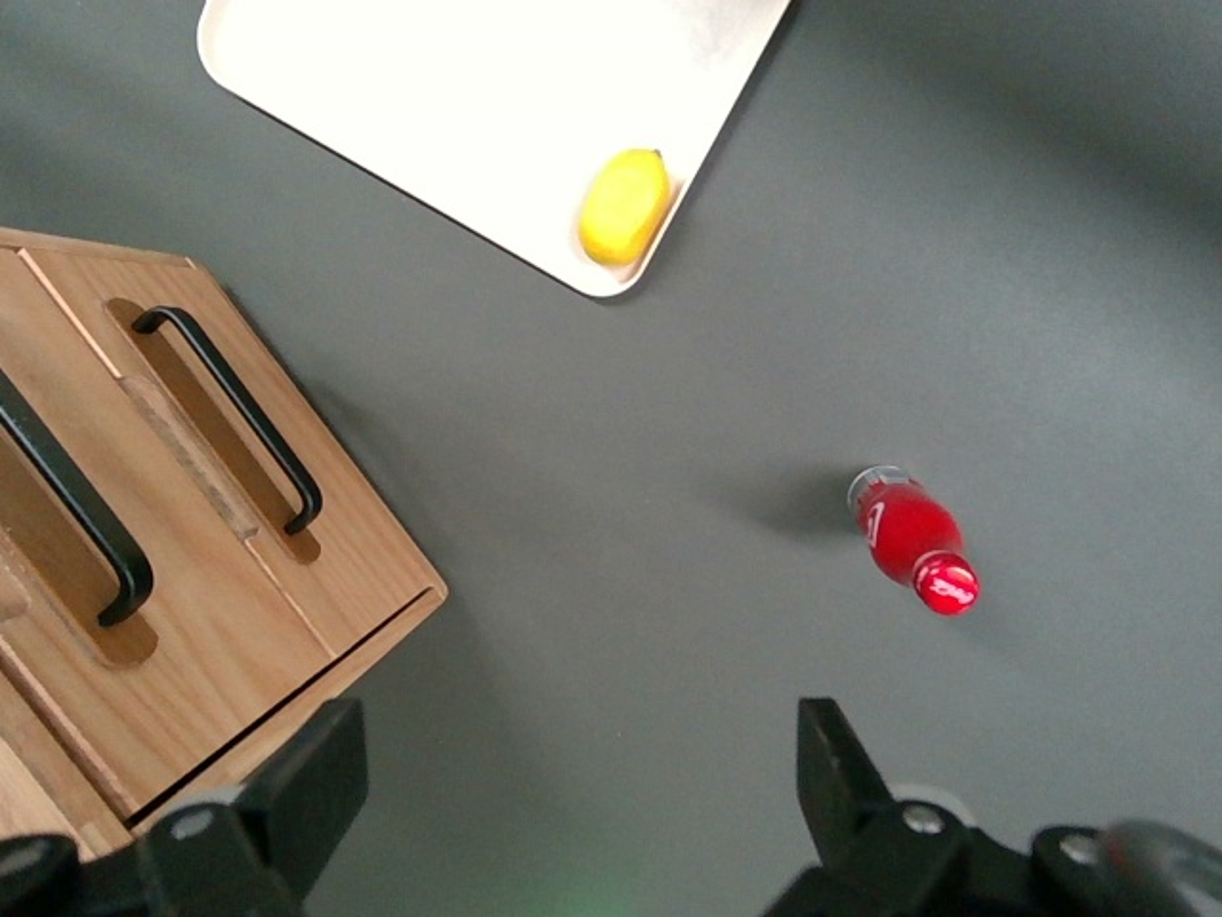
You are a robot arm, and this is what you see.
How wide must the gripper open to fit around the small yellow fruit?
=> 5.1 cm.
What's the span of the small yellow fruit along its longest direction?
=> 8.1 cm.
